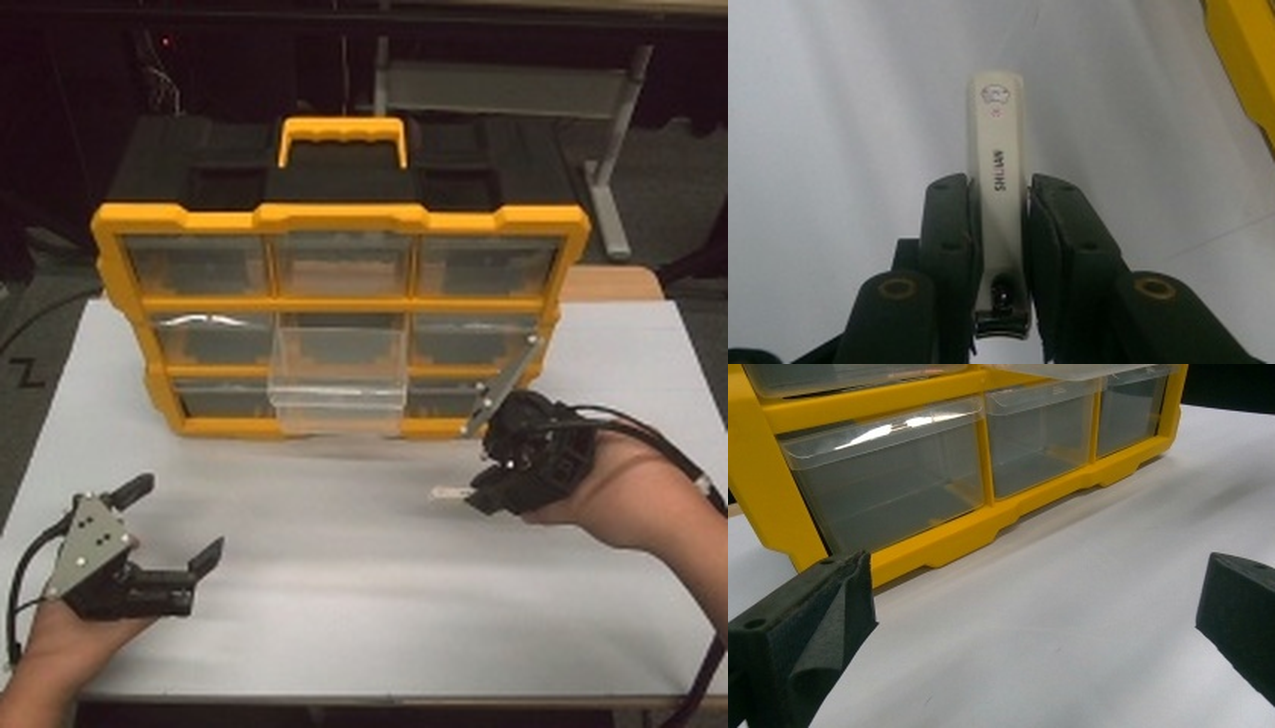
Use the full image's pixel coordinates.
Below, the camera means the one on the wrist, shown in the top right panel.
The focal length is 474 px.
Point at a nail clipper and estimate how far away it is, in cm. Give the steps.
Pixel: (998, 204)
Edge pixels: (993, 72), (1003, 336)
Span in the image = √((1003 − 993)² + (336 − 72)²) = 264 px
True span ≈ 5.6 cm
Depth = focal length × true span ÷ span in the image = 474 × 5.6 ÷ 264 = 10.1 cm
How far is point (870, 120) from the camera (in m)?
0.229
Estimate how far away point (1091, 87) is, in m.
0.228
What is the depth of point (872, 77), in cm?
23.0
